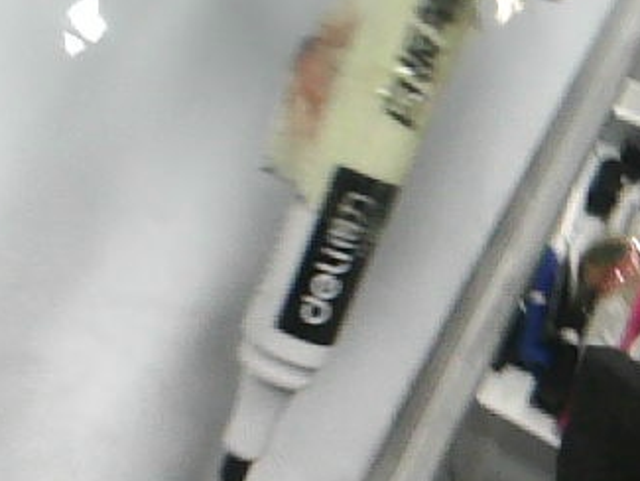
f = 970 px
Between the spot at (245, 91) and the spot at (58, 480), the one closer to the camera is the spot at (58, 480).
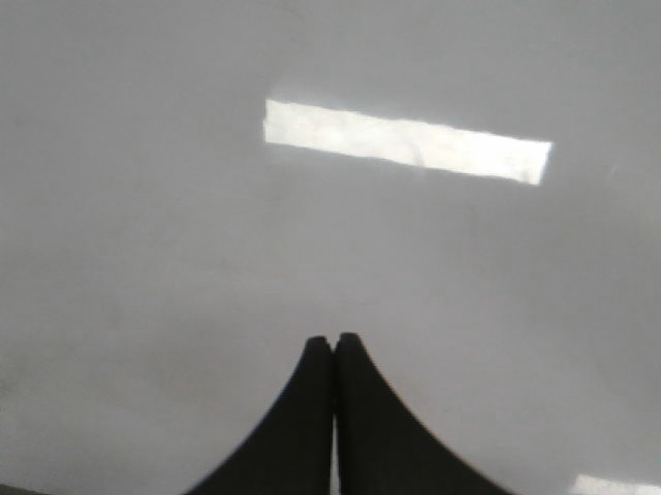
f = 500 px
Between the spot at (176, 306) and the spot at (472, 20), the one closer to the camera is the spot at (176, 306).
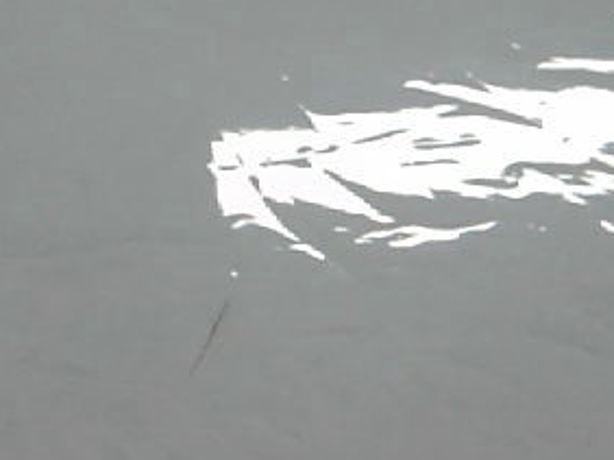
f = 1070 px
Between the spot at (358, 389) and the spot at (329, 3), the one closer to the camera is the spot at (358, 389).
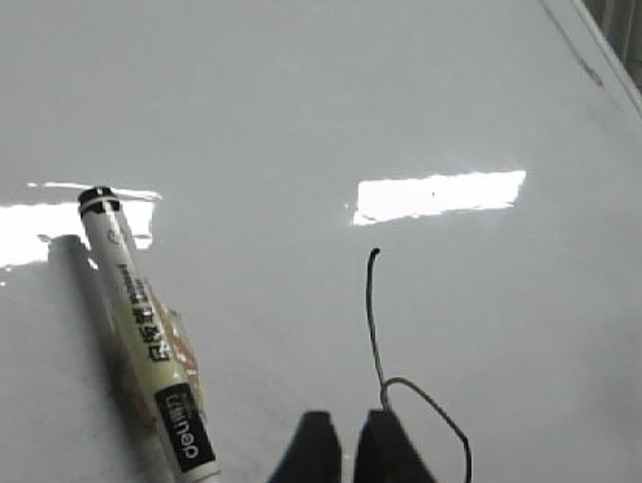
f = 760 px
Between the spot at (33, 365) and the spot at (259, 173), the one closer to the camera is the spot at (33, 365).
